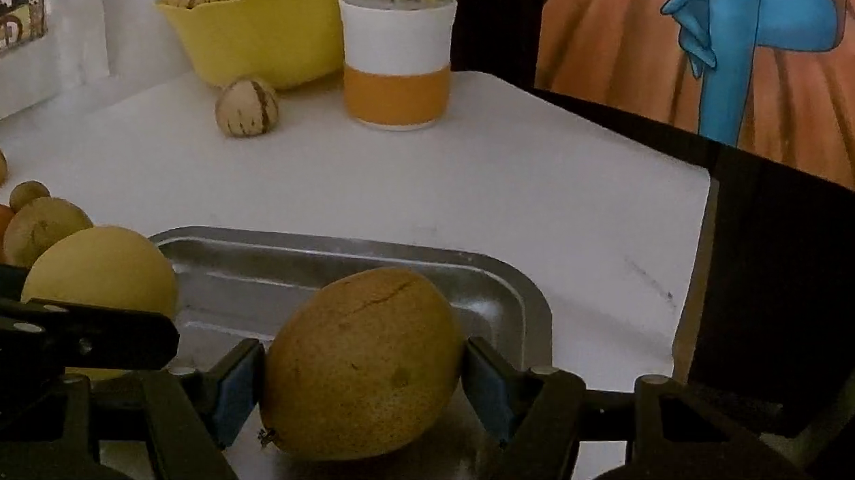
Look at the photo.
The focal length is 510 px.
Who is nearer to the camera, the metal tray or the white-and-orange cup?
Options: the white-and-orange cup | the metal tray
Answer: the metal tray
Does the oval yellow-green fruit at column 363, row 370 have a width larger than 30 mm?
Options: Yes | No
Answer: Yes
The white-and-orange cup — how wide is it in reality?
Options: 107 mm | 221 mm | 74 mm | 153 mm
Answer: 74 mm
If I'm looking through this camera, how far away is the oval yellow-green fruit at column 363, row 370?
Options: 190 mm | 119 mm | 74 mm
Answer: 119 mm
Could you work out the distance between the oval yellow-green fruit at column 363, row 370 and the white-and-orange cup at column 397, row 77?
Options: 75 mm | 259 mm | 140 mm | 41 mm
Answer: 259 mm
